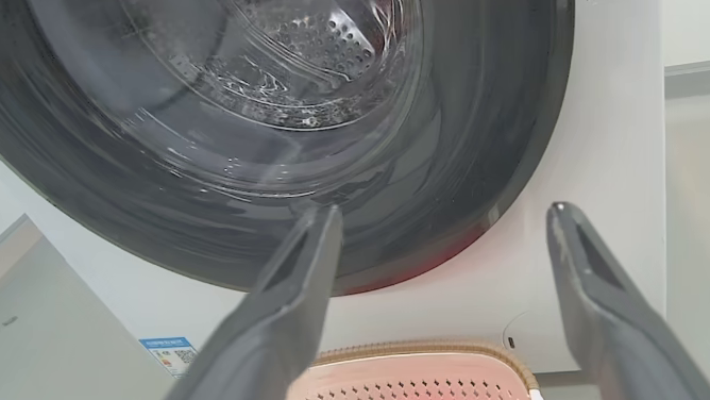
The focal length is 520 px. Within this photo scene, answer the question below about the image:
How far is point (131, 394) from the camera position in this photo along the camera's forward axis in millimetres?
838

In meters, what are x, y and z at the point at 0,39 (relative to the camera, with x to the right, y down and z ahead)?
(-0.269, -0.123, 0.455)

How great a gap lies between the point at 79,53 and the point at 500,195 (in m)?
0.362

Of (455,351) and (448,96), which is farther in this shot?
(455,351)

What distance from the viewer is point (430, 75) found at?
0.380 m

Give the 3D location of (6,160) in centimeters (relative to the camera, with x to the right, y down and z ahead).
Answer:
(-29.1, -3.4, 50.1)

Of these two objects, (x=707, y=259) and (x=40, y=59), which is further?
(x=707, y=259)

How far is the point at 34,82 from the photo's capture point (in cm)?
47.3

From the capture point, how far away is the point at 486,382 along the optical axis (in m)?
0.486

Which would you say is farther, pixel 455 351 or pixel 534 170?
pixel 455 351

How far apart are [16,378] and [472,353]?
84.9 centimetres

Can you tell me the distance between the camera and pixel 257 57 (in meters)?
0.474

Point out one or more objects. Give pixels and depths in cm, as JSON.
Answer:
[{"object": "basket", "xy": [419, 394], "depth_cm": 52.7}]

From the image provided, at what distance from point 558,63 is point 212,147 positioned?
315mm

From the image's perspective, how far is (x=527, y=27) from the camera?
325 mm

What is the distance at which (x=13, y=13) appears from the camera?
1.463ft

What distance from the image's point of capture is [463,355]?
0.483 metres

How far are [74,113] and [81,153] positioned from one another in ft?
0.113
